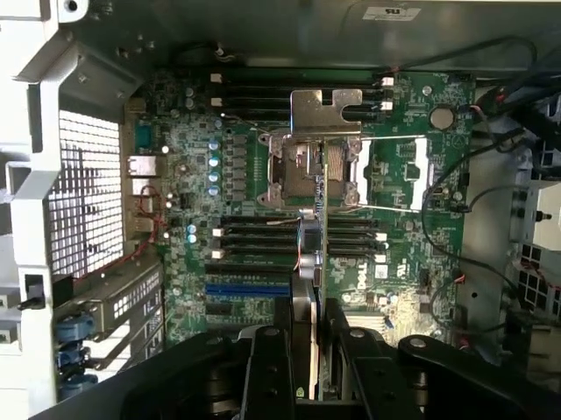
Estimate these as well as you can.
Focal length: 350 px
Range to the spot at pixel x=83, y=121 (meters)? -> Looks like 0.231 m.
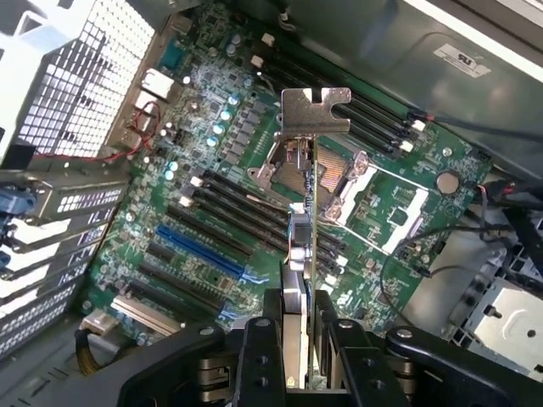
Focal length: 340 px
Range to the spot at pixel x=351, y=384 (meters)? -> Looks like 0.076 m.
